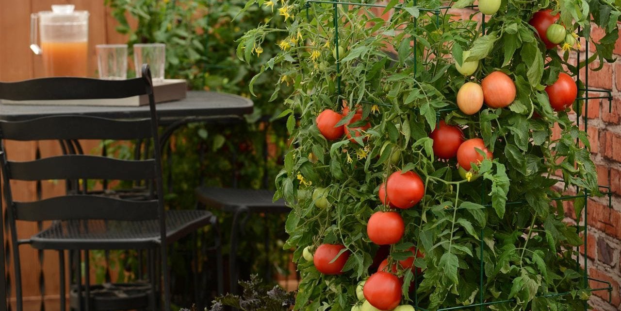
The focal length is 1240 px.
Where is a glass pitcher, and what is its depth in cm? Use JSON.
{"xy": [61, 40], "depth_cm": 384.1}
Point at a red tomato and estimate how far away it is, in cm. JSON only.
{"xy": [544, 24], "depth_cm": 248.2}
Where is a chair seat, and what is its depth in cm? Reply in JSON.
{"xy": [119, 232], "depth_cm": 361.7}
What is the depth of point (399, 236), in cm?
245.4
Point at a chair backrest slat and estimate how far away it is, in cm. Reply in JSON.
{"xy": [82, 168], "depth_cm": 340.4}
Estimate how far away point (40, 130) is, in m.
3.398
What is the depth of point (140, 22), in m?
4.400
